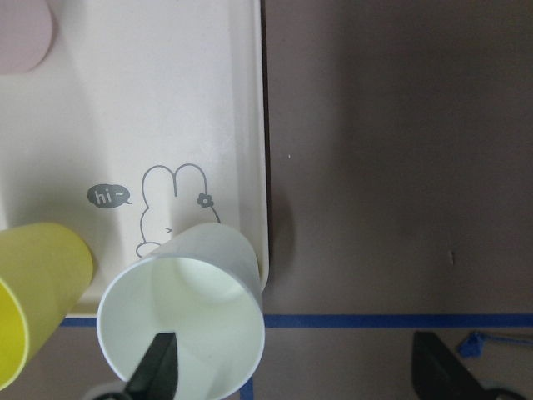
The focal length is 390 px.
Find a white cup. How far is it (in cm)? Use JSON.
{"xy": [195, 287], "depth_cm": 26.2}
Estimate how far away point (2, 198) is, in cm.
25.4
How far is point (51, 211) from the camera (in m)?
0.255
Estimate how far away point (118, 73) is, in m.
0.232
